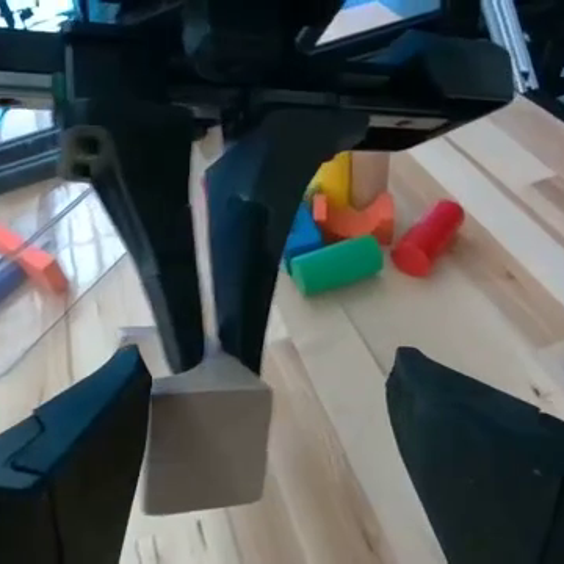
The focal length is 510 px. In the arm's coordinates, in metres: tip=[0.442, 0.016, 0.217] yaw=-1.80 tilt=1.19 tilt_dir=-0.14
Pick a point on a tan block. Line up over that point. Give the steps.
Tan block: pixel (207, 447)
Where the gripper would land: (274, 403)
Error right in the picture ≈ -0.017 m
Error up in the picture ≈ -0.008 m
Picture right, in the arm's axes = (cos(yaw), sin(yaw)) = (cos(-1.80), sin(-1.80)) = (-0.227, -0.974)
Picture up, in the arm's axes = (-sin(yaw), cos(yaw)) = (0.974, -0.227)
Move = error right × picture right + error up × picture up = -0.017 × (-0.227, -0.974) + (-0.008) × (0.974, -0.227) = (-0.004, 0.018) m
Goal = tip + move = (0.442, 0.016) + (-0.004, 0.018) = (0.438, 0.034) m
Length of the move = √((-0.004)² + 0.018²) = 0.018 m
Lined up before the move (within 0.02 m)? 0.018 < 0.02, so yes
